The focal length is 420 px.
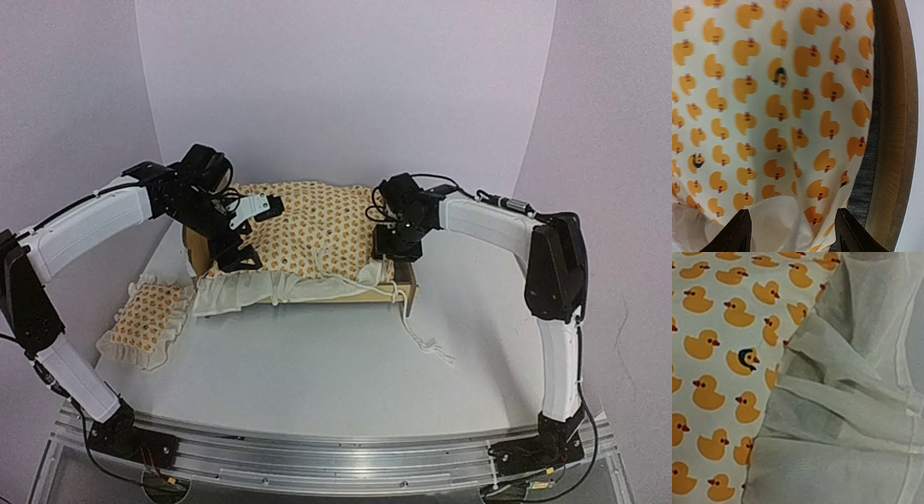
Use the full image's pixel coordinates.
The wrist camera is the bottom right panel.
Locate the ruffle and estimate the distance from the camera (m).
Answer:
(838, 487), 0.206 m

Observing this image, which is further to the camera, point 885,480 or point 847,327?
point 847,327

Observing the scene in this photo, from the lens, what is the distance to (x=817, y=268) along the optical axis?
23.7cm

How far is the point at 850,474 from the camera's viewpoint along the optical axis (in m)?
0.20

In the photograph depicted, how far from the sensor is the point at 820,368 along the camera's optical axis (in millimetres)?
223

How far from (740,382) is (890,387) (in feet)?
0.25

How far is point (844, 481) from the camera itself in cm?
20.5

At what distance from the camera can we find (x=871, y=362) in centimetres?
21.4

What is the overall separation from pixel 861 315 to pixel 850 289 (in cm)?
2.2

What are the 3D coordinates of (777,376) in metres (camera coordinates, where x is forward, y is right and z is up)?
(0.220, -0.011, 0.001)

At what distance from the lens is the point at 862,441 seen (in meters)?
0.21

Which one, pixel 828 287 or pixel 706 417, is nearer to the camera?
pixel 706 417

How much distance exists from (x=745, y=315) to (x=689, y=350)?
0.03 meters

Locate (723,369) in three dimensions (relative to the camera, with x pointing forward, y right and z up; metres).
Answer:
(0.200, -0.036, 0.004)

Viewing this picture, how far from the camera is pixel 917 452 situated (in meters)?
0.20

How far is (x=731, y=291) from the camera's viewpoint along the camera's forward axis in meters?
0.21

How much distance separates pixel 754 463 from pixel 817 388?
0.167ft
